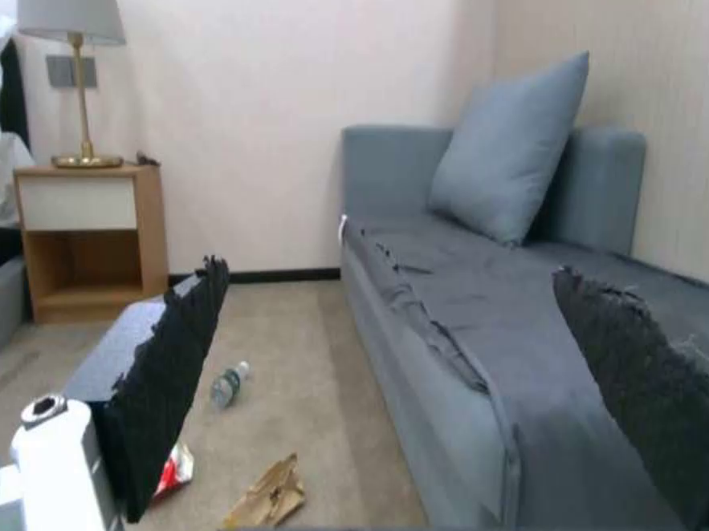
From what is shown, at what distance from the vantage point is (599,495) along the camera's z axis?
0.51 metres

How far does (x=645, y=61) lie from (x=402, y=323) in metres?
0.96

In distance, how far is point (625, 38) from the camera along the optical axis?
1.19m

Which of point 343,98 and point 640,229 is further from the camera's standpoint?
point 343,98

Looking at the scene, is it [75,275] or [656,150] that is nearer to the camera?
[656,150]

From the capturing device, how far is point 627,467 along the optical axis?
0.51m

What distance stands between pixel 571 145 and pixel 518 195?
8.55 inches

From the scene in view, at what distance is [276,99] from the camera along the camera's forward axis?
181.8 cm

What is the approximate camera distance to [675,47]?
103.0cm

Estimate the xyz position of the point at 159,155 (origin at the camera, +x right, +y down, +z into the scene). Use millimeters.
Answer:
(-878, -372, 1767)

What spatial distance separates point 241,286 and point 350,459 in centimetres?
114.0

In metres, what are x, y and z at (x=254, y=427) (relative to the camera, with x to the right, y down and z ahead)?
(-0.262, 0.317, 1.013)

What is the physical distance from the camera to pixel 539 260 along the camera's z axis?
1086 mm

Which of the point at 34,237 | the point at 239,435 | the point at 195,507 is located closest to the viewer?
the point at 195,507

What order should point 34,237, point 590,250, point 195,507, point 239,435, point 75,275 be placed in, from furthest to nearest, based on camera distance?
point 75,275
point 34,237
point 590,250
point 239,435
point 195,507

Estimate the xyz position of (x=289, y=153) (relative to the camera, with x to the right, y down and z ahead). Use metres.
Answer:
(-0.309, -0.398, 1.869)

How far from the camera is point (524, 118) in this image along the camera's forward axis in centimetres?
128.5

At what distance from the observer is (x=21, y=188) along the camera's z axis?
1381mm

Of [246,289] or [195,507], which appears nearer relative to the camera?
[195,507]

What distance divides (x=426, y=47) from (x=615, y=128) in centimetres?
97.1

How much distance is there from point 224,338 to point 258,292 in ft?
1.40

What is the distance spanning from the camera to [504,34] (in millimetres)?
1852

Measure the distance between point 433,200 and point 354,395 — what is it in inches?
33.01
